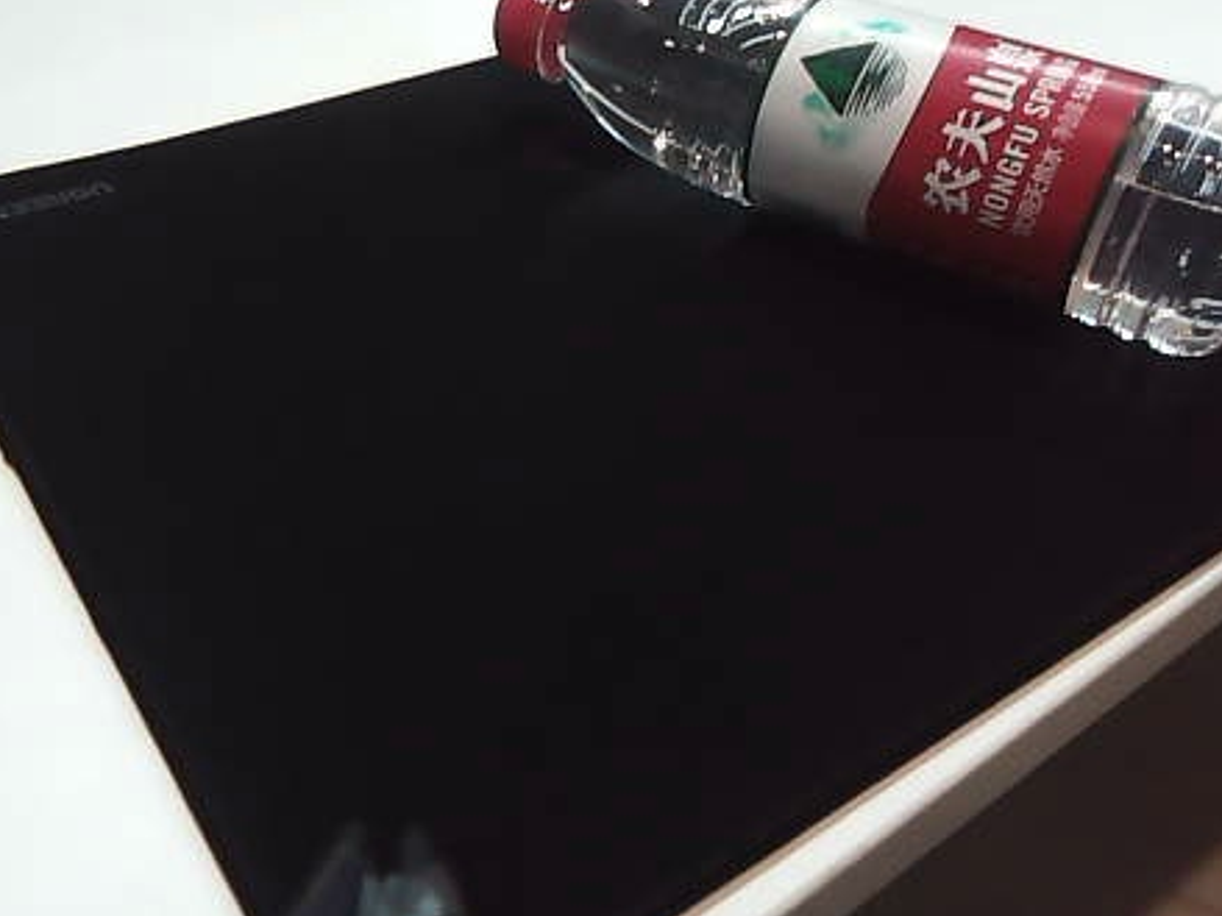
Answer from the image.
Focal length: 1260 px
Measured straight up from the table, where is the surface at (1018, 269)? Its height is 26 millimetres.
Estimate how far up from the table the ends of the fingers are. The tips are 112 millimetres up.
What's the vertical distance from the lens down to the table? It's 202 millimetres up.
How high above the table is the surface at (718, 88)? It's 44 millimetres up.
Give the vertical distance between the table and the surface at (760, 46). Its height is 56 millimetres.
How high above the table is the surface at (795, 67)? Its height is 55 millimetres.
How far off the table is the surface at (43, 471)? Its height is 0 millimetres.
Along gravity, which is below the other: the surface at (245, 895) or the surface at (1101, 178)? It's the surface at (245, 895).
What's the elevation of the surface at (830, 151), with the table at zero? It's 40 millimetres up.
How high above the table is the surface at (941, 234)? Its height is 28 millimetres.
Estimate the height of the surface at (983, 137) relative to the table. It's 53 millimetres up.
